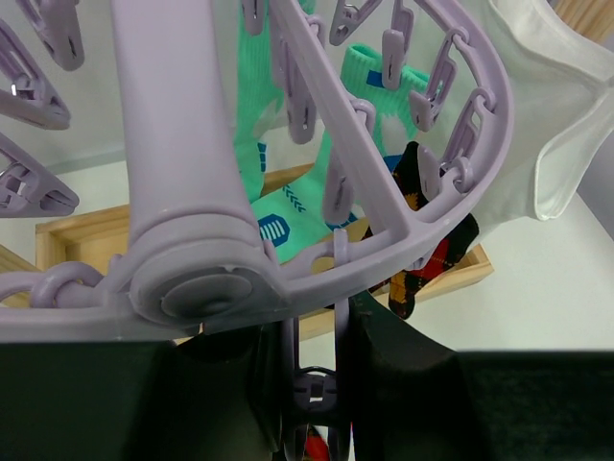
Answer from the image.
1. is pixel x=12, y=122 nearer to camera compared to the white cloth at x=547, y=115
Write 1 for yes and 0 for no.
0
2. The lilac peg at x=317, y=376 — depth?
4.3 inches
3. Distance from camera to pixel x=578, y=327 minus distance to pixel x=581, y=163: what is it?
11.7 inches
4. Could you check which is nearer to the camera, pixel x=70, y=443 or pixel x=304, y=235?
pixel x=70, y=443
5. Pixel x=204, y=254 — depth?
2.8 inches
6. Give me the direct distance from the lilac peg at x=317, y=376 to the white cloth at x=547, y=115.
9.3 inches
7. Can you tell how far pixel x=548, y=260 is from the camera?
22.9 inches
